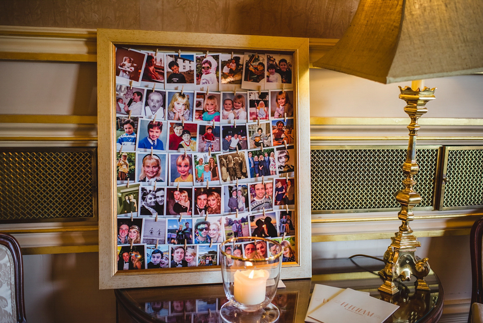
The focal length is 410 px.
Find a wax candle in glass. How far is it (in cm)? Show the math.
Location: (250, 275)
Endpoints: (249, 311), (252, 237)
Size in pixels = √((252 − 249)² + (311 − 237)²) = 74 px
Actual size ≈ 17.8 cm
Depth = focal length × actual size ÷ size in pixels = 410 × 17.8 ÷ 74 = 98.6 cm
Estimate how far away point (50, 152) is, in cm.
117.6
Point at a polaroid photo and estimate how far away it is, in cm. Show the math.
Location: (129, 65)
Endpoints: (129, 84), (130, 49)
Size in pixels = √((130 − 129)² + (84 − 49)²) = 35 px
Actual size ≈ 9.8 cm
Depth = focal length × actual size ÷ size in pixels = 410 × 9.8 ÷ 35 = 114.8 cm
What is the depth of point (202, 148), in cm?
115.4
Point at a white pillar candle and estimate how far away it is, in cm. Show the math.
Location: (250, 286)
Endpoints: (241, 303), (260, 269)
Size in pixels = √((260 − 241)² + (303 − 269)²) = 39 px
Actual size ≈ 9.0 cm
Depth = focal length × actual size ÷ size in pixels = 410 × 9.0 ÷ 39 = 94.6 cm
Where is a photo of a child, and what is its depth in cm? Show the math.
Location: (151, 135)
Endpoints: (150, 150), (152, 120)
Size in pixels = √((152 − 150)² + (150 − 120)²) = 30 px
Actual size ≈ 8.4 cm
Depth = focal length × actual size ÷ size in pixels = 410 × 8.4 ÷ 30 = 114.8 cm
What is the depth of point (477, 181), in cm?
140.0
